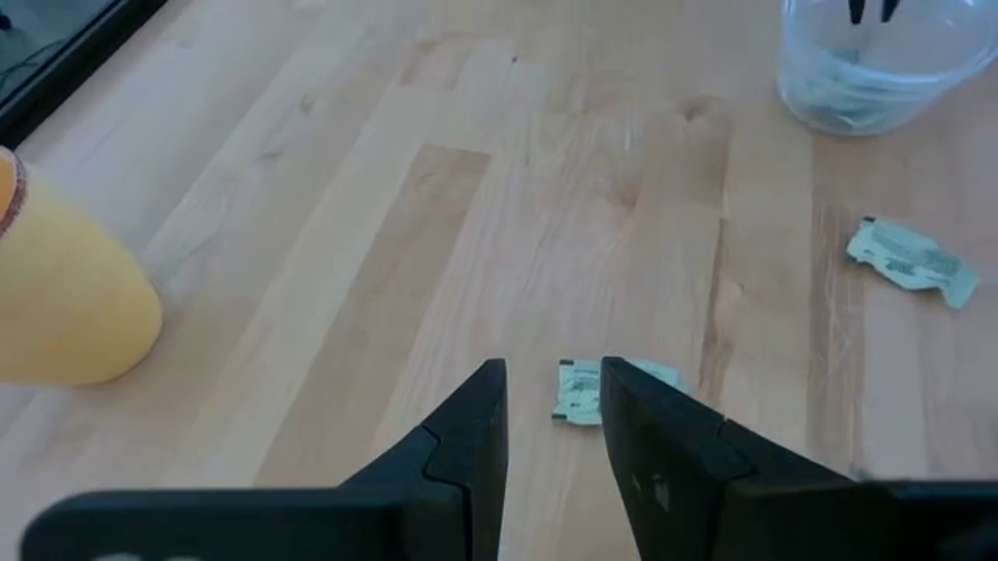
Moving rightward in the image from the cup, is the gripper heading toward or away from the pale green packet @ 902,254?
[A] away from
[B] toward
B
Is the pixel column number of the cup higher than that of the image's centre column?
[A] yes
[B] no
B
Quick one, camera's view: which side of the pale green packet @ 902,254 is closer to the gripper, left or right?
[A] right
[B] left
B
